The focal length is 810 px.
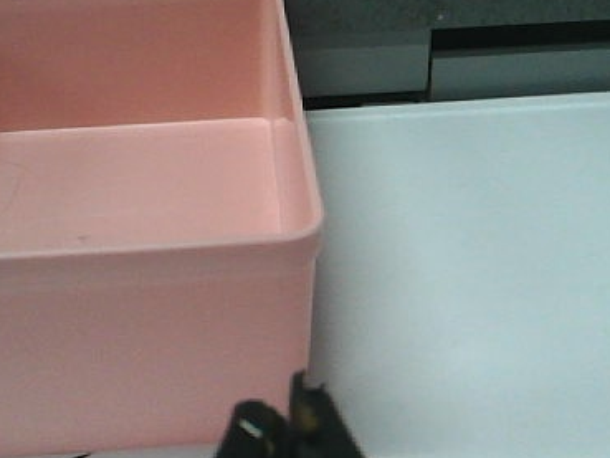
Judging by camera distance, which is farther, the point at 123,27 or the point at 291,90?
the point at 123,27

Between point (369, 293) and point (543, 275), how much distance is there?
8.7 centimetres

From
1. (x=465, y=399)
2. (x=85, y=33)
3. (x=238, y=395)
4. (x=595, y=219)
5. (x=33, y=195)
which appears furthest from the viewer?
(x=85, y=33)

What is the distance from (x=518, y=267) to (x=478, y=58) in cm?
21.8

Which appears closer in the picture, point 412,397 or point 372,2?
point 412,397

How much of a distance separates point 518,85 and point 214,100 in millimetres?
220

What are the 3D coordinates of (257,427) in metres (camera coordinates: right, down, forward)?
(-0.006, 0.025, 0.102)

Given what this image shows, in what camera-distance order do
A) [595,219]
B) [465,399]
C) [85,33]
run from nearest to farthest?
[465,399] → [595,219] → [85,33]

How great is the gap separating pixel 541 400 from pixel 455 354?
0.041m

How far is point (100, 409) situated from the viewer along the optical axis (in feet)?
0.982

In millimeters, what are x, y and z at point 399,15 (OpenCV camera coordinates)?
(63, -143, 550)

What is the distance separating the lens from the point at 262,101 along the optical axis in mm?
562

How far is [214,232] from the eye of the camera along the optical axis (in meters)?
0.447

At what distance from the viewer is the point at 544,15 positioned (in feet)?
1.820

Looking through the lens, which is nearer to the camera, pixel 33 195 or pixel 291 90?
pixel 291 90

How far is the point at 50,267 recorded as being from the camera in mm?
259

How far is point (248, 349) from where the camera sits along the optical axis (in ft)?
0.945

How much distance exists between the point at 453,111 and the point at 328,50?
9.8 cm

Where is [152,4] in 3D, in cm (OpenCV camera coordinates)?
(-9.8, -14.5, 52.3)

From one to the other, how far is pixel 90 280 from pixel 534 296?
22.5 cm

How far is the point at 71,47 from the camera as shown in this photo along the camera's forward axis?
0.532 meters

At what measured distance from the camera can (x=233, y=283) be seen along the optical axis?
0.883 ft

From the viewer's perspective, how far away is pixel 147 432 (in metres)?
0.310
